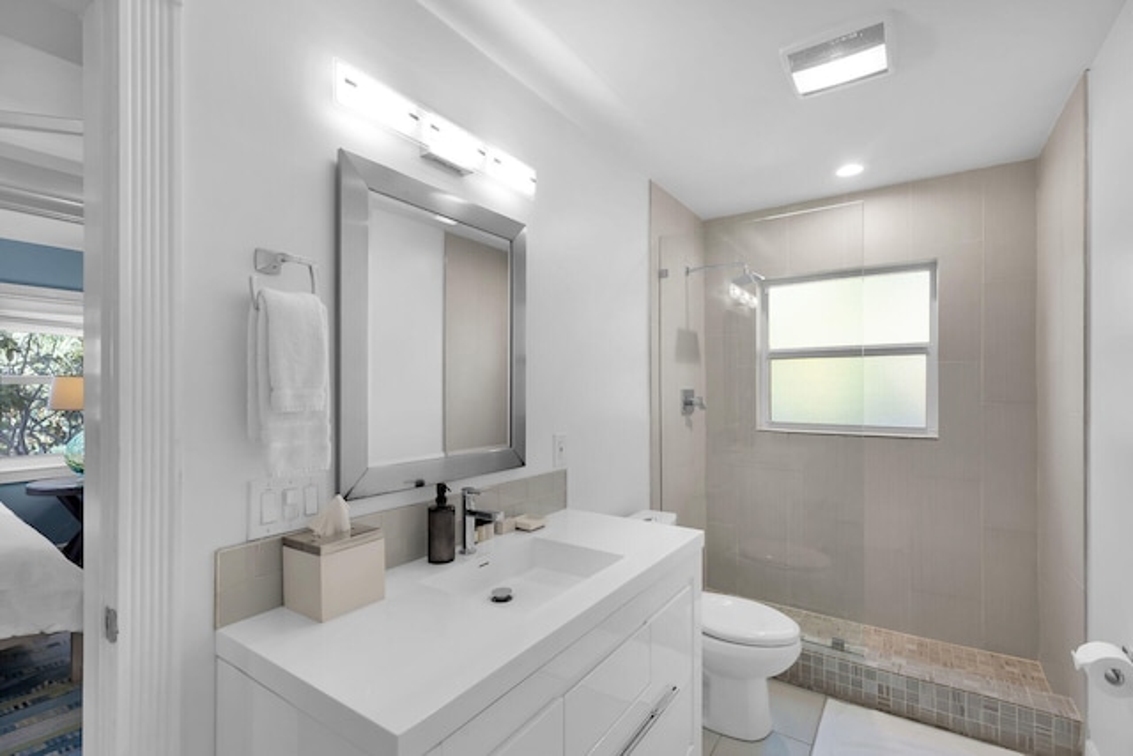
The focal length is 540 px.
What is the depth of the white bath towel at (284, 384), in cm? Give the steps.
Endpoints: (290, 292), (289, 478)
Physical size ~ 37.5 cm
Size in the image = sqrt((290 - 289)**2 + (478 - 292)**2) = 186 px
Depth = focal length * physical size / size in the image = 540 * 37.5 / 186 = 108.9 cm
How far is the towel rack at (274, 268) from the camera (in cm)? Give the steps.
Endpoints: (249, 278), (316, 278)
Physical size ~ 14.3 cm
Size in the image = 316 - 249 = 67 px
Depth = focal length * physical size / size in the image = 540 * 14.3 / 67 = 115.3 cm
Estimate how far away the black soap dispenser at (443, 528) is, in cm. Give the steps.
Endpoints: (441, 482), (441, 564)
Physical size ~ 21.8 cm
Size in the image = 564 - 482 = 82 px
Depth = focal length * physical size / size in the image = 540 * 21.8 / 82 = 143.6 cm
